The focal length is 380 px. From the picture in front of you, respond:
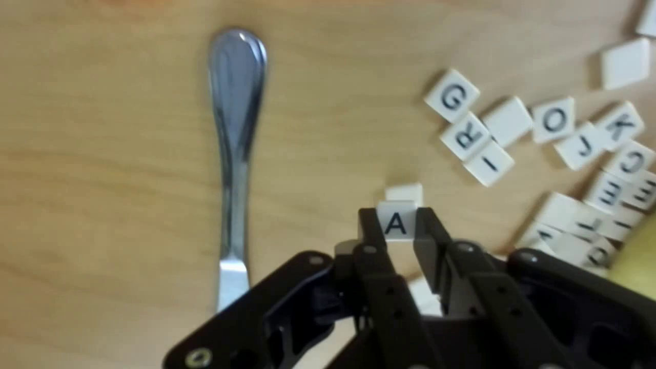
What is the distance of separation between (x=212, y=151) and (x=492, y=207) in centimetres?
14.8

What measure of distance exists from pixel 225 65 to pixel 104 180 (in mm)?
87

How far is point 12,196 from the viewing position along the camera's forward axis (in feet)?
0.626

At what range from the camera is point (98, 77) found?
0.554 ft

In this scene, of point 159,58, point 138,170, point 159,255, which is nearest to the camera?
point 159,58

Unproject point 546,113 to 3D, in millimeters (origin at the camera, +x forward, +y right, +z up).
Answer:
(178, 102, 35)

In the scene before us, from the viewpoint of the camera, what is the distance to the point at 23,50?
16.4 cm

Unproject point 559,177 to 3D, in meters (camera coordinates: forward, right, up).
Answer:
(0.195, 0.119, 0.005)

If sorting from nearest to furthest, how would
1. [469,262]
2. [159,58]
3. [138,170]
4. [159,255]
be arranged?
1. [469,262]
2. [159,58]
3. [138,170]
4. [159,255]

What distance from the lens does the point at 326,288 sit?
0.117 meters

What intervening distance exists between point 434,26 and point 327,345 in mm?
191

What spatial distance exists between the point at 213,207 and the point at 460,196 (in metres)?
0.130

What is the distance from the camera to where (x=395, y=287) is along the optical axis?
0.099m

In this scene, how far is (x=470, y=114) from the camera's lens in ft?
0.583

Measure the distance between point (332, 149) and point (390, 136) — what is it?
2.9cm

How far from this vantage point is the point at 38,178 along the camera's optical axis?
7.37 inches

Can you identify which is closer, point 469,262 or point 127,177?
point 469,262

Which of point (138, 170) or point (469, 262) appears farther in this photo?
point (138, 170)

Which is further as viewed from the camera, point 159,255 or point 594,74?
point 159,255

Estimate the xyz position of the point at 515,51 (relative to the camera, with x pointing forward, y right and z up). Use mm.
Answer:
(170, 84, 61)

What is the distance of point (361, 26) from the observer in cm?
16.4

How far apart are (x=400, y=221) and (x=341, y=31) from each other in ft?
0.290

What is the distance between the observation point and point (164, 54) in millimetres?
166
